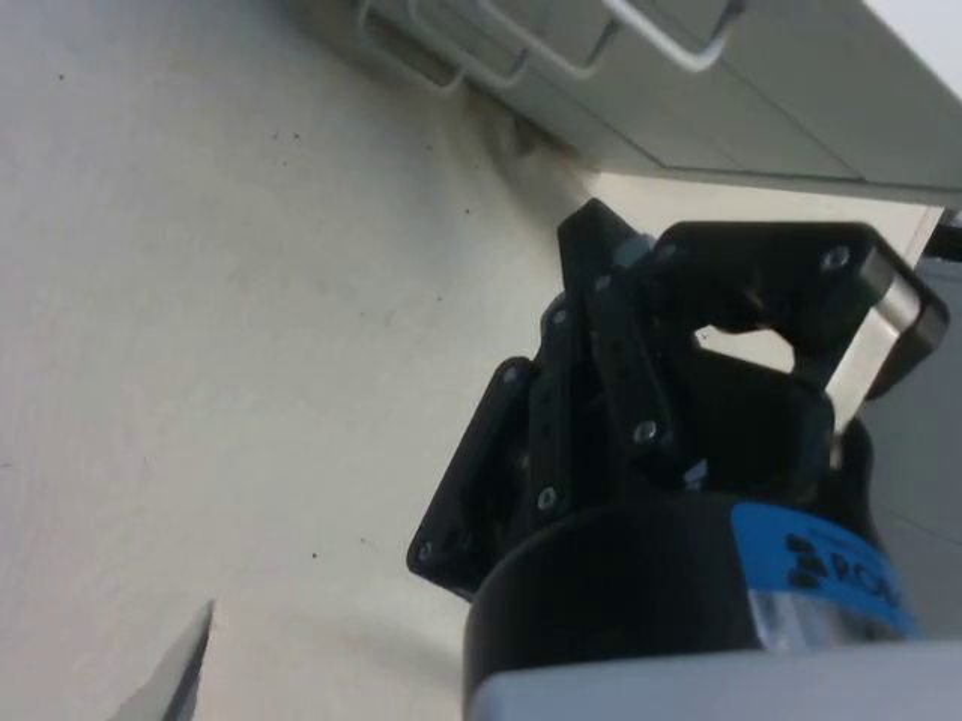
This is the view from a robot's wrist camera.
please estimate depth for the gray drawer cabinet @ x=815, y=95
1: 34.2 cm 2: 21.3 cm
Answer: 1
